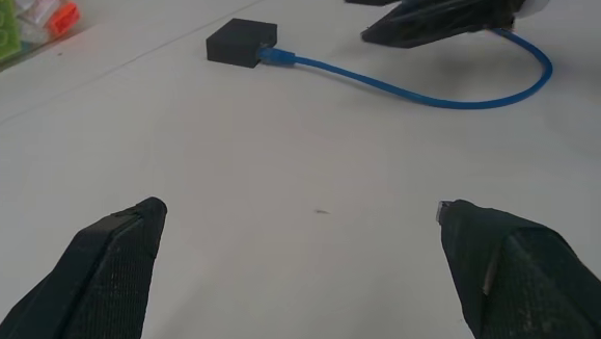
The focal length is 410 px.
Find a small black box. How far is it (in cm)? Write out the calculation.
Position in the image: (235, 43)
Opposite edges: (209, 38), (269, 46)
Size in the image = √((269 − 209)² + (46 − 38)²) = 61 px
Actual size ≈ 5.1 cm
Distance from the camera = focal length × actual size / size in the image = 410 × 5.1 / 61 = 34.3 cm
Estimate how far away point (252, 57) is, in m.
0.33
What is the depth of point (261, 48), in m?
0.34
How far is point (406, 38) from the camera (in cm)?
24.9
